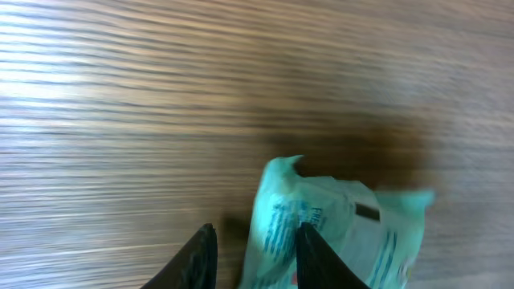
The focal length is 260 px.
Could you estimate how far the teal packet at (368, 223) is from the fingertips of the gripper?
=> 45 mm.
